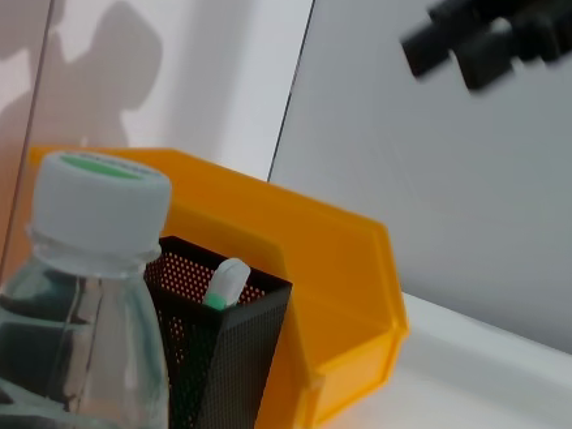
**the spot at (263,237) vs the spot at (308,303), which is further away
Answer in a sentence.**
The spot at (308,303) is further.

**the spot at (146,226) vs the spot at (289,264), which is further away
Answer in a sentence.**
The spot at (289,264) is further.

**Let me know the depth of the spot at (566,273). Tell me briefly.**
Somewhere near 797 millimeters.

